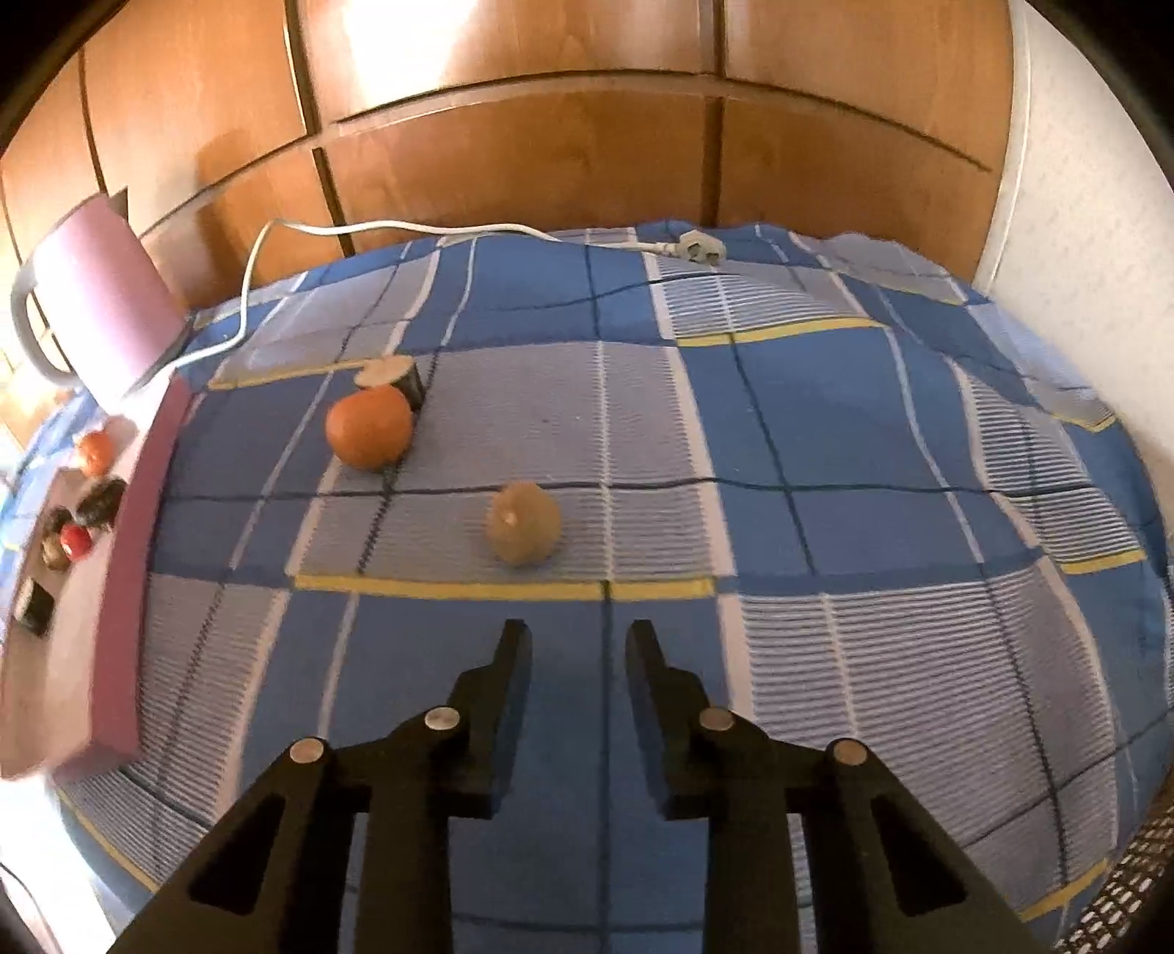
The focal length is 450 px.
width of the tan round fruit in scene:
0.026m
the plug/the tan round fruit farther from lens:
the plug
